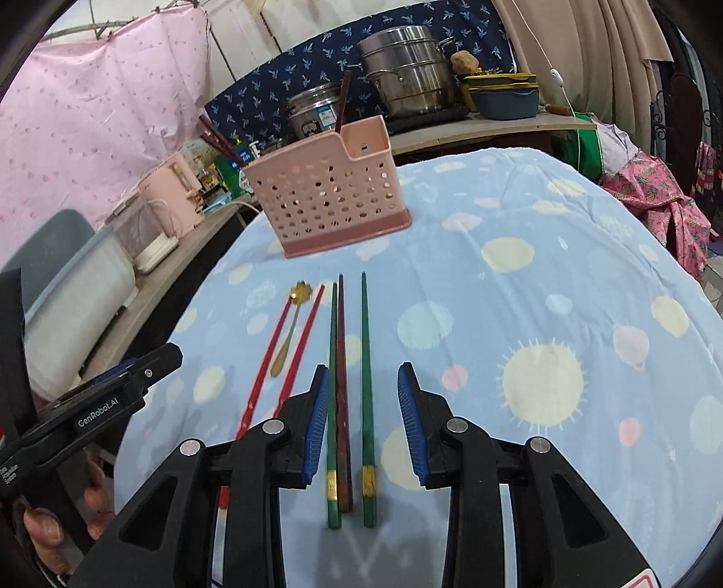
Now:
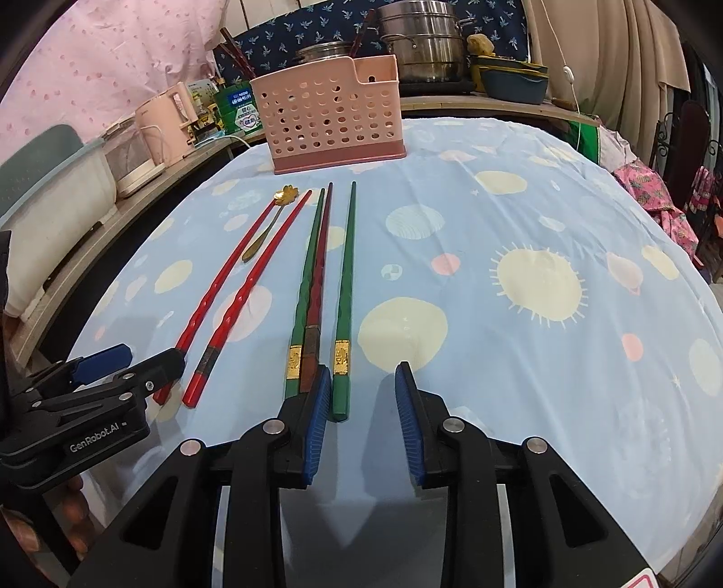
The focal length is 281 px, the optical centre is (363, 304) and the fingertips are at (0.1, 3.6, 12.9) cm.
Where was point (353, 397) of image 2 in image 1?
[379, 509]
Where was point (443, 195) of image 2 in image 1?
[451, 283]
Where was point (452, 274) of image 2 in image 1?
[460, 389]
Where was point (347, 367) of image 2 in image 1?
[373, 489]
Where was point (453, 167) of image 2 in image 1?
[459, 240]
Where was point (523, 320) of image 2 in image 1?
[522, 432]
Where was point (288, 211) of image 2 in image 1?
[306, 313]
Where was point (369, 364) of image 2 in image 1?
[392, 483]
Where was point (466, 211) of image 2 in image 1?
[473, 303]
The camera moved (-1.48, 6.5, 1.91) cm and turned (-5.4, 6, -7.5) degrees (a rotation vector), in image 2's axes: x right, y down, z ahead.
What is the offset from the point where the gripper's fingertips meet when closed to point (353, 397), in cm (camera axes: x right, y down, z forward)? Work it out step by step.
Match in image 1: (379, 509)
Lens distortion: too large to triangulate
Depth by eye ≈ 12.3 cm
Right of the camera ≈ -0.4 cm
Down from the camera ≈ 4.3 cm
Offset = (right, down, depth) - fingertips = (-0.4, 4.3, 12.3) - (0.1, 3.6, 12.9) = (-0.5, 0.7, -0.6) cm
Between the fingers? yes
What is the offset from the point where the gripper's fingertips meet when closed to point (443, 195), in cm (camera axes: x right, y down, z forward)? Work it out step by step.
Match in image 1: (451, 283)
Lens distortion: too large to triangulate
Depth by eye ≈ 23.1 cm
Right of the camera ≈ 7.2 cm
Down from the camera ≈ -9.7 cm
Offset = (right, down, depth) - fingertips = (7.2, -9.7, 23.1) - (0.1, 3.6, 12.9) = (7.1, -13.3, 10.2) cm
Between the fingers? no
